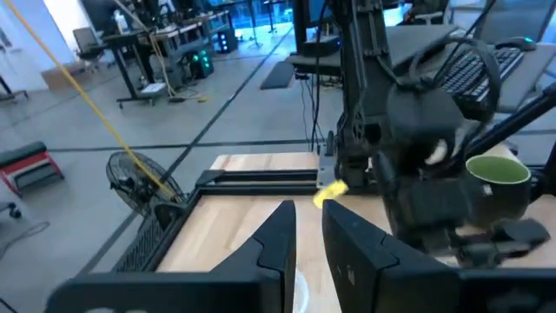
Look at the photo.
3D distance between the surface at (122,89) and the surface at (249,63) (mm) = 2285
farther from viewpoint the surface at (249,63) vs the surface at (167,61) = surface at (249,63)
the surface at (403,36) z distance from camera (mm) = 1137
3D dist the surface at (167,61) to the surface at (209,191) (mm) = 4359
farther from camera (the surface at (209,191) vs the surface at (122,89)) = surface at (122,89)
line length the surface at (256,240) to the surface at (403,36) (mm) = 1290
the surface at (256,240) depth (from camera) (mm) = 73
